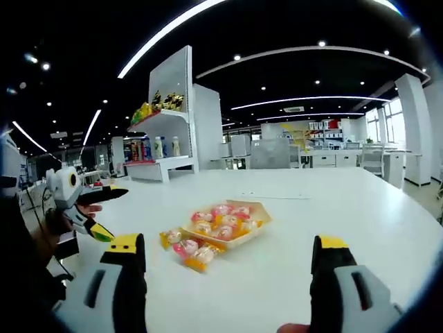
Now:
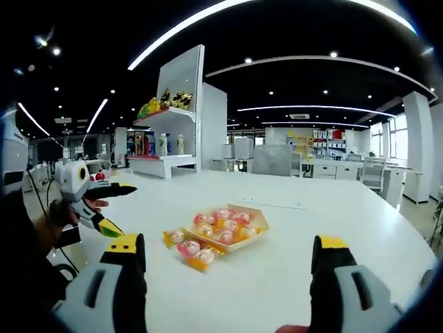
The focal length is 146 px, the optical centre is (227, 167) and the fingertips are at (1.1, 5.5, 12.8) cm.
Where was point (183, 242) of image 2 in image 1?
[180, 242]
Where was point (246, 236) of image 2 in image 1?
[247, 231]
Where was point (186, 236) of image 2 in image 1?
[183, 236]
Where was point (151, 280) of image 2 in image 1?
[152, 280]
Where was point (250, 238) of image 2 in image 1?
[251, 233]
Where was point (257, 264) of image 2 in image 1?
[260, 259]
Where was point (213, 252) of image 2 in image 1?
[211, 250]
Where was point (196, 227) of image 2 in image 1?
[193, 225]
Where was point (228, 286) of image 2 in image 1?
[229, 285]
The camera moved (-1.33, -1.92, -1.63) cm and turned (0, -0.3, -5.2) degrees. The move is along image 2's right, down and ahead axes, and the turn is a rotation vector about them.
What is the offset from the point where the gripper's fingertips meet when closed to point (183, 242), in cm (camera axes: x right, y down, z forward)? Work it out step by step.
Same point in image 1: (180, 242)
Lens distortion: too large to triangulate
Depth ≈ 27.0 cm
Right of the camera ≈ -9.2 cm
Down from the camera ≈ 15.8 cm
From the fingertips = (right, down, depth) − fingertips = (-9.2, 15.8, 27.0) − (1.1, 5.5, 12.8) = (-10.3, 10.3, 14.2) cm
Between the fingers? no
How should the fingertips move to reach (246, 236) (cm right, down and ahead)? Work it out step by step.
Same point in image 1: (247, 231)
Lens distortion: small
Corrected for the turn = (247, 231) rotated by (0, 0.3, 5.2) degrees = (242, 233)
Shift in x = 242 − 246 = -4 px, too small to triangulate
Depth ≈ 28.2 cm
Right of the camera ≈ 4.1 cm
Down from the camera ≈ 14.6 cm
From the fingertips = (right, down, depth) − fingertips = (4.1, 14.6, 28.2) − (1.1, 5.5, 12.8) = (3.0, 9.1, 15.4) cm
Between the fingers? no
